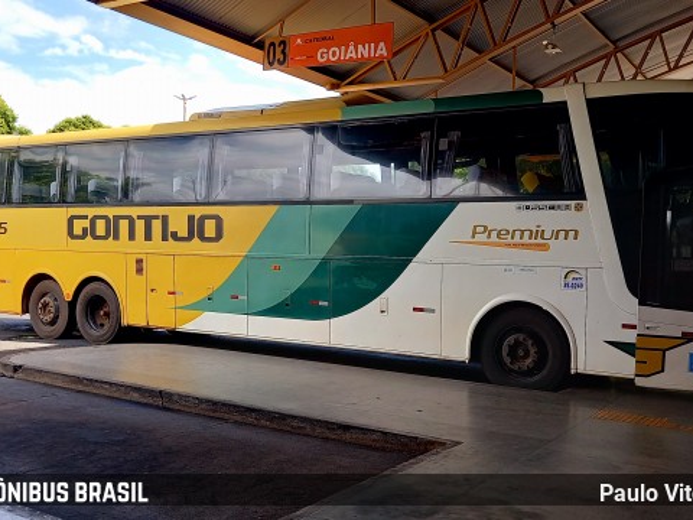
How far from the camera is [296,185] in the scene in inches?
345

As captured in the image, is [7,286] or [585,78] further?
[585,78]

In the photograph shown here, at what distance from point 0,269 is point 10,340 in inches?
51.1

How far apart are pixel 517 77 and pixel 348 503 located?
51.5ft

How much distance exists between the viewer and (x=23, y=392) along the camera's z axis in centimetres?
759

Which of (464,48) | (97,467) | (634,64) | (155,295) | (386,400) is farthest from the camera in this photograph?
(634,64)

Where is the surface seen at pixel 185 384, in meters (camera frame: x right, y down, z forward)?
(-1.78, 1.39, 7.34)

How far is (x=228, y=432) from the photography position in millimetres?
6038

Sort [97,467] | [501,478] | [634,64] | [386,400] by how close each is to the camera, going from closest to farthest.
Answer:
[501,478] < [97,467] < [386,400] < [634,64]

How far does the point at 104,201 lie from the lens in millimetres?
10677

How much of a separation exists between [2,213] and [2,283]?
125 cm

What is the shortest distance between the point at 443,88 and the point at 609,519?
15077 millimetres

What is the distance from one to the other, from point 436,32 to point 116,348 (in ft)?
29.6

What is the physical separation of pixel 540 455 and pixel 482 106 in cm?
426

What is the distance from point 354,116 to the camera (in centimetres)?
841

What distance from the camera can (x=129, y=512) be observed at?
4247 mm

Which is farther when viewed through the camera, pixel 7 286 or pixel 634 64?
pixel 634 64

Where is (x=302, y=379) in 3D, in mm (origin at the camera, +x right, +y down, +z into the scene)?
(-515, 1410, 7730)

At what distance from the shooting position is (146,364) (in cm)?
855

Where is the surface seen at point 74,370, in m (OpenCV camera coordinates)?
(-3.25, 1.32, 8.01)

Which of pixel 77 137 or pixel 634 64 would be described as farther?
pixel 634 64

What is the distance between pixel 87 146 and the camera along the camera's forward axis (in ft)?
35.9

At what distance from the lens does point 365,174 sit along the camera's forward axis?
27.1ft
